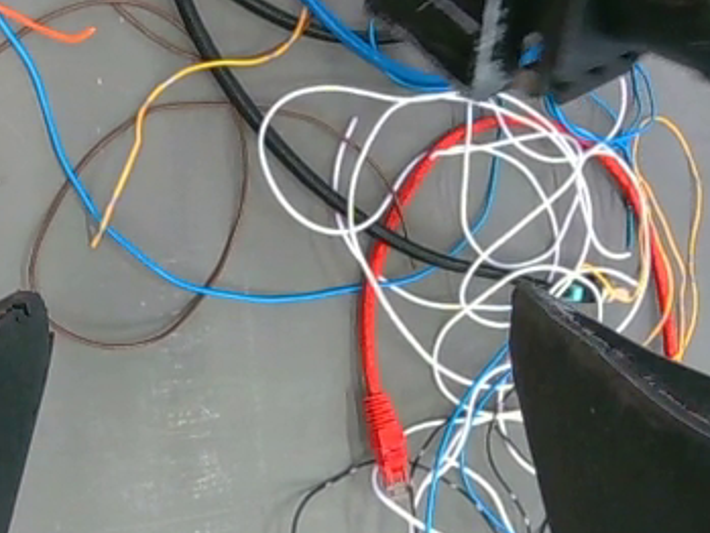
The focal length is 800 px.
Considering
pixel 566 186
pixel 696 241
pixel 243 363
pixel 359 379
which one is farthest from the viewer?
pixel 696 241

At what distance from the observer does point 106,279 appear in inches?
11.56

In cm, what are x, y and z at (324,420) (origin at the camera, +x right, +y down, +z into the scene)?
(-1.4, 6.4, 34.2)

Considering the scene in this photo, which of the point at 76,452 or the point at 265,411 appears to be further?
the point at 265,411

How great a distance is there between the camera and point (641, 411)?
0.099m

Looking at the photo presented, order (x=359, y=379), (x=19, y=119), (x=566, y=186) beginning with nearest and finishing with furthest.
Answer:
(x=19, y=119)
(x=359, y=379)
(x=566, y=186)

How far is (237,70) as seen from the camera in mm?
329

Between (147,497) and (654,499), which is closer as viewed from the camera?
(654,499)

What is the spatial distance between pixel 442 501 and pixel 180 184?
0.186 metres

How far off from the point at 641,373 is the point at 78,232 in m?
0.232

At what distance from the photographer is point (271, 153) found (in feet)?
1.100

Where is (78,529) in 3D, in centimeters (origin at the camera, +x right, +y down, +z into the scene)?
(-10.0, 9.5, 28.3)

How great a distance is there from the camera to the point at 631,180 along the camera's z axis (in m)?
0.446

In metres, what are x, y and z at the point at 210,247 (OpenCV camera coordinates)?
(-0.059, -0.008, 0.318)

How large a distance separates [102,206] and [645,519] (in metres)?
0.240

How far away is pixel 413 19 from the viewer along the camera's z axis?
11.87 inches

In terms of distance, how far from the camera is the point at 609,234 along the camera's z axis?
0.445m

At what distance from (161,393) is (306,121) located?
0.430 feet

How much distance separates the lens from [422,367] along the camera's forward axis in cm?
37.1

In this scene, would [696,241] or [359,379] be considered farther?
[696,241]

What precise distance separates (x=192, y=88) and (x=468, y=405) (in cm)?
18.8

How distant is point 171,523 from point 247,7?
21.2 centimetres

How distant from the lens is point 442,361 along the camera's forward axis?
0.377 meters
